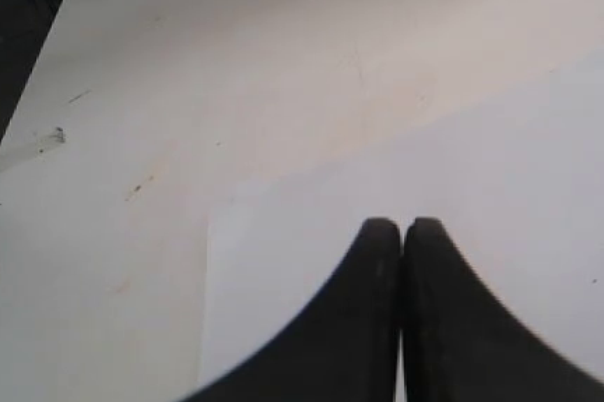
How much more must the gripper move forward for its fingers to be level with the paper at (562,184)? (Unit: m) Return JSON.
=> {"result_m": 0.168}
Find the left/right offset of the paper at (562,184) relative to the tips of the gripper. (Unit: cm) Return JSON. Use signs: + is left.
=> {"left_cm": -7.4}
